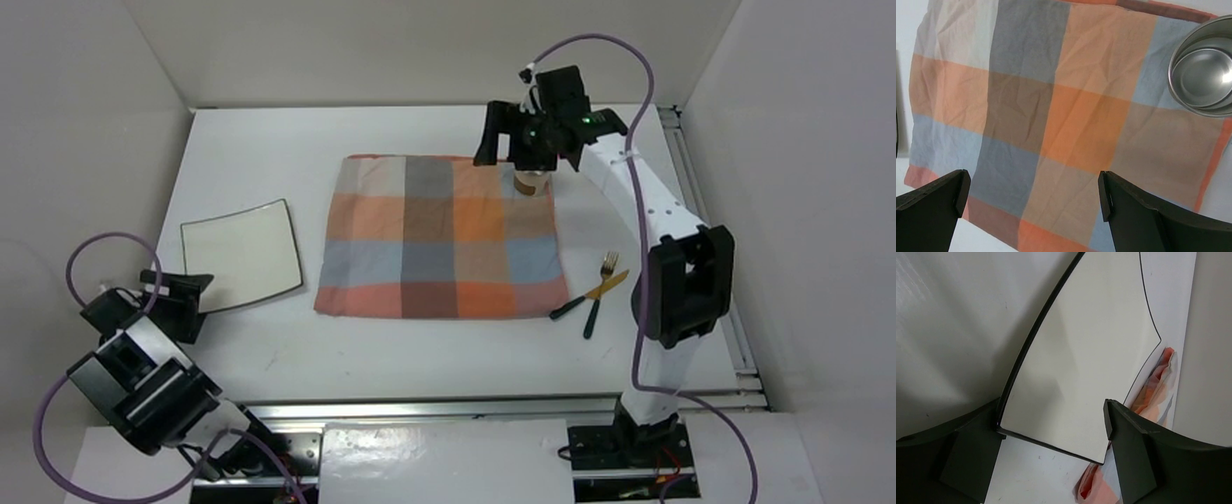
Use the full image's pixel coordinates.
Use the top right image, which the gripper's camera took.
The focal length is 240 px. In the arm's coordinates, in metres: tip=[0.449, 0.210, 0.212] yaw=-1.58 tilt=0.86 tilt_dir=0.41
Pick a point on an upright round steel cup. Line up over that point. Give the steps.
Upright round steel cup: pixel (1204, 73)
Where the gripper would land: (1097, 146)
Error right in the picture ≈ 0.114 m
Error up in the picture ≈ 0.085 m
Picture right, in the arm's axes = (cos(yaw), sin(yaw)) = (cos(-1.58), sin(-1.58)) = (-0.009, -1.000)
Picture up, in the arm's axes = (-sin(yaw), cos(yaw)) = (1.000, -0.009)
Move = error right × picture right + error up × picture up = 0.114 × (-0.009, -1.000) + 0.085 × (1.000, -0.009) = (0.084, -0.115) m
Target = tip + move = (0.449, 0.210) + (0.084, -0.115) = (0.533, 0.095) m
Length of the move = √(0.084² + (-0.115)²) = 0.142 m
Already lined up (within 0.02 m)? 0.142 ≥ 0.02, so no
